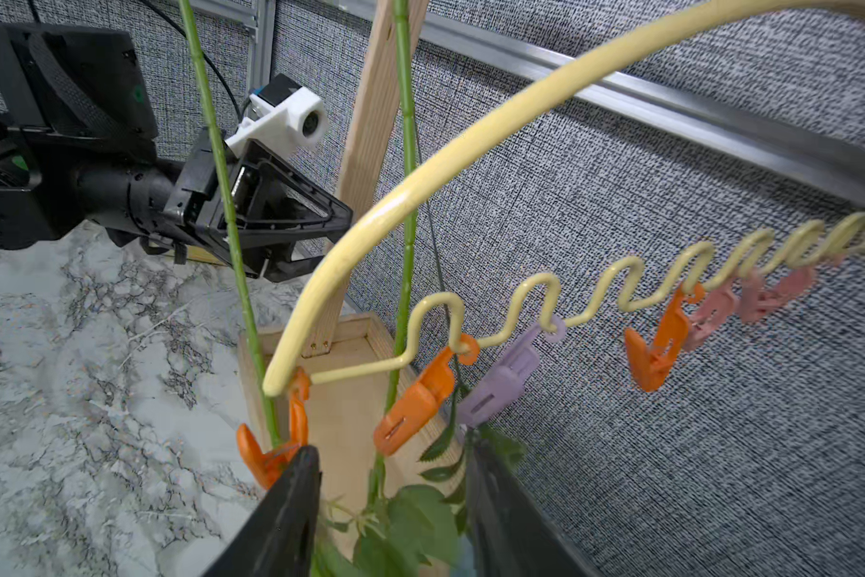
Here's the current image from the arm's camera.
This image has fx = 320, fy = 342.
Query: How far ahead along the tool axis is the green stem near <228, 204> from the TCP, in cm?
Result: Approximately 12.5 cm
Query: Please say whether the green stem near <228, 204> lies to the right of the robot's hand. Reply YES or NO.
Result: NO
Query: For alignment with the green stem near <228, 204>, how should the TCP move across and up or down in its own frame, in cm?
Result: Left: 9.8 cm; up: 4.1 cm
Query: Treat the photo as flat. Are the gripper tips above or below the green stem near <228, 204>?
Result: Below
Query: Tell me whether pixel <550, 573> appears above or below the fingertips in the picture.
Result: Below
